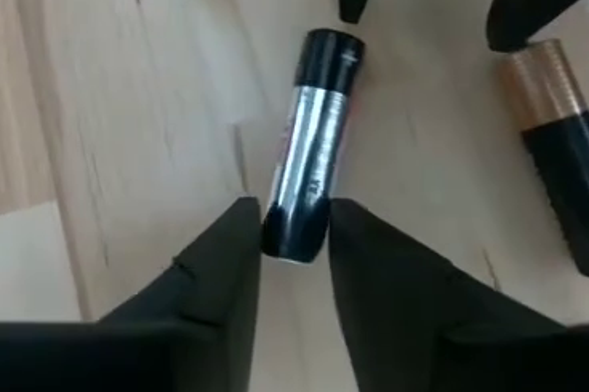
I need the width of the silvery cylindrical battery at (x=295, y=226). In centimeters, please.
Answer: 1.2 cm.
